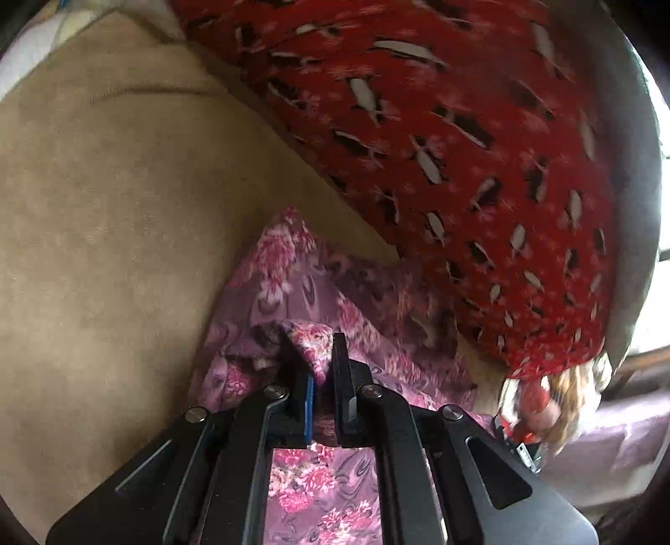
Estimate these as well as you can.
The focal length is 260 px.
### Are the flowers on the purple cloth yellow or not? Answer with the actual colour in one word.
Pink

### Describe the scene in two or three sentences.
A black two-jawed gripper is over a crumpled purple cloth with pink flowers, which lies on a tan, soft-looking surface. Behind it is a red patterned fabric item with a grey edge. Some small, cluttered objects and a bright area are visible at the right.

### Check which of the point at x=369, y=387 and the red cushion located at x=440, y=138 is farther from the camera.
The red cushion located at x=440, y=138.

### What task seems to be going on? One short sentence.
The gripper seems to be picking up or handling a floral purple cloth.

